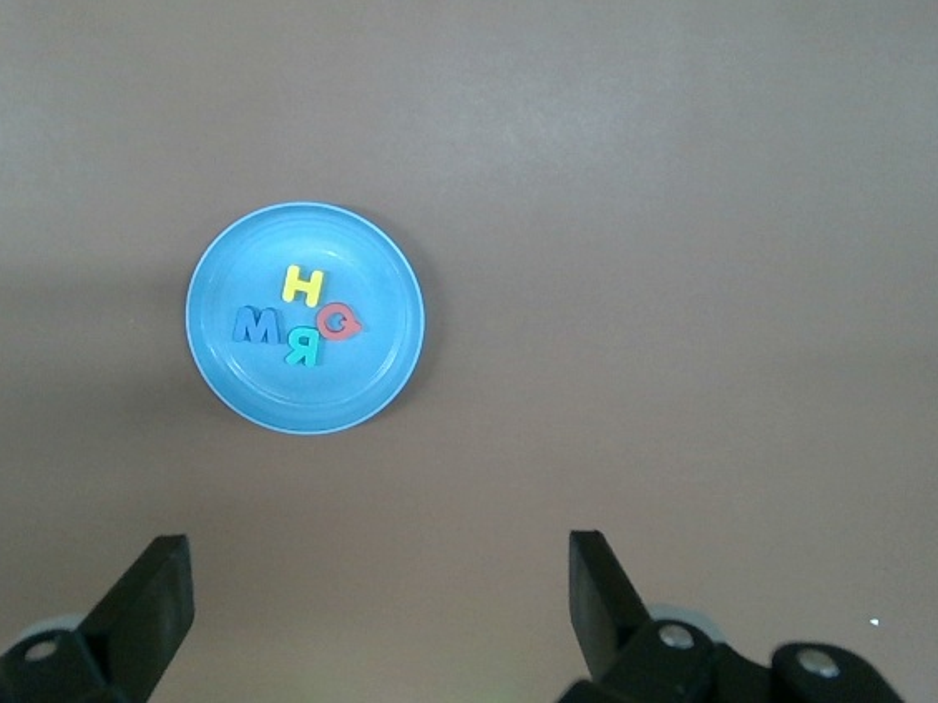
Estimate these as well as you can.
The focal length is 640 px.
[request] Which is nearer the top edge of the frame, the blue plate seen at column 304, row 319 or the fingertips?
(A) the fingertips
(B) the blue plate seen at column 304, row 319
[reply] B
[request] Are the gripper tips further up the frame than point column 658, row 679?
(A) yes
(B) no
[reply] A
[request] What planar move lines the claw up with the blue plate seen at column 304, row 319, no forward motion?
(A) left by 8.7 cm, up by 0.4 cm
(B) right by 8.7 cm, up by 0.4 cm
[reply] A
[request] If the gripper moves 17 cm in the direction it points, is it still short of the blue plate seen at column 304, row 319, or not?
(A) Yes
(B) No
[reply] A
